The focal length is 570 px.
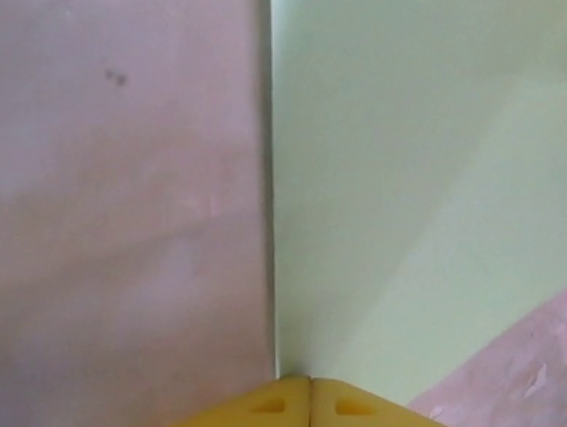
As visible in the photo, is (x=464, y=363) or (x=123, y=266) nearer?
(x=123, y=266)

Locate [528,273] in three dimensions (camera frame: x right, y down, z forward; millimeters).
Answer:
(62, 15, 141)

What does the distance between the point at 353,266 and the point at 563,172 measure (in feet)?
0.223

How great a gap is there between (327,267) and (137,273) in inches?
1.27

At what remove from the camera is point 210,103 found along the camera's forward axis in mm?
63

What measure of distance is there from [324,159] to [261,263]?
0.017 metres

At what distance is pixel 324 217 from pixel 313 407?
27mm

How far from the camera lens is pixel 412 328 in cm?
11.4

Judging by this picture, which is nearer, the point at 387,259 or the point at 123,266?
the point at 123,266

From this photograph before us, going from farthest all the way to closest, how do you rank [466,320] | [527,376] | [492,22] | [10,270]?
[527,376] > [466,320] > [492,22] > [10,270]

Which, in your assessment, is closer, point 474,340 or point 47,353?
point 47,353

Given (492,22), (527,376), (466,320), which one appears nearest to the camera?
(492,22)

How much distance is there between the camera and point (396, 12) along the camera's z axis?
0.076m

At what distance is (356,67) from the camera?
7.5cm

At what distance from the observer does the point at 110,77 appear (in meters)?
0.055

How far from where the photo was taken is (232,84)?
0.211ft

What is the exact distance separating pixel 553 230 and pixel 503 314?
0.080 feet

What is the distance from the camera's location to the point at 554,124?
4.67 inches

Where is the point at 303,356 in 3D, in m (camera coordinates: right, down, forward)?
(0.003, 0.024, 0.095)

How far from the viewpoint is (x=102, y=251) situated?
63 millimetres

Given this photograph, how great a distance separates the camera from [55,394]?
2.62 inches

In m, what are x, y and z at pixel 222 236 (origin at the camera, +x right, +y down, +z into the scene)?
(-0.008, 0.003, 0.073)

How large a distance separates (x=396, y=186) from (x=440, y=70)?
0.019m
